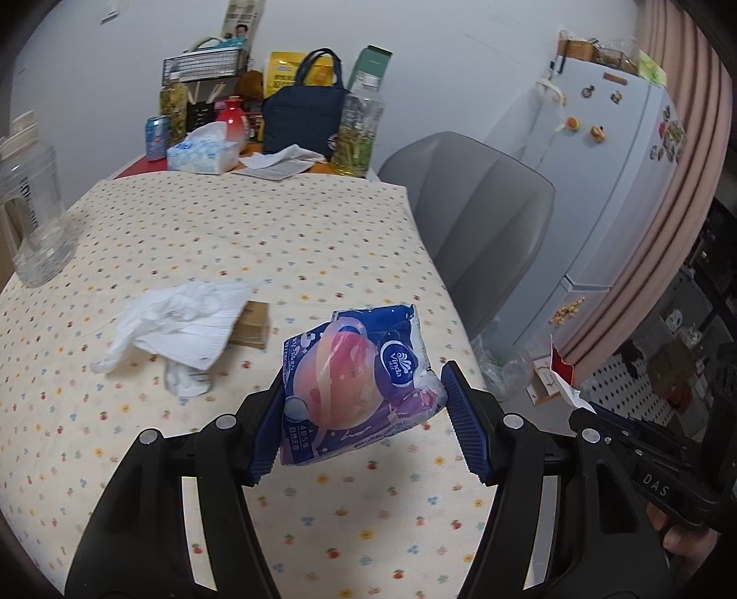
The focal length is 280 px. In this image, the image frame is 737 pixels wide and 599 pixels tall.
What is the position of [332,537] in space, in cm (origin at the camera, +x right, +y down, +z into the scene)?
(-2.3, 15.4, 13.0)

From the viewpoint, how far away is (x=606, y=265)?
32.54 inches

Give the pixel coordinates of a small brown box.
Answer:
(251, 324)

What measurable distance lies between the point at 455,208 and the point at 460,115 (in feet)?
1.73

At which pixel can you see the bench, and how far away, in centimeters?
(230,231), 34.0 centimeters

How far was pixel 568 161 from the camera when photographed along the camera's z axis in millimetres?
777

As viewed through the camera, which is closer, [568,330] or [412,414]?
[412,414]

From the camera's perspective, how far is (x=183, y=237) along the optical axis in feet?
1.00

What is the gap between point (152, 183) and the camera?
1.319 ft

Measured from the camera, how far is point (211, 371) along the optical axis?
19.7cm

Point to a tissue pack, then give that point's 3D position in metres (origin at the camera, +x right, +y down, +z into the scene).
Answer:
(357,386), at (-0.004, 0.033, 0.098)

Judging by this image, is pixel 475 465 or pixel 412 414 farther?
pixel 412 414

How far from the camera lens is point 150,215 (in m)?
0.33

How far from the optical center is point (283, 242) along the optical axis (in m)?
0.34

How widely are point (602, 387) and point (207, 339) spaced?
6.669 ft

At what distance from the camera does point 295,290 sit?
28.7 cm

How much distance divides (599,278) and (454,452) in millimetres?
1123

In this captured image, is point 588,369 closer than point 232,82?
No

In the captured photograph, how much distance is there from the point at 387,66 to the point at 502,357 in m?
1.14

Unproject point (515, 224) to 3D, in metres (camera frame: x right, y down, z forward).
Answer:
(0.315, -0.152, 0.535)
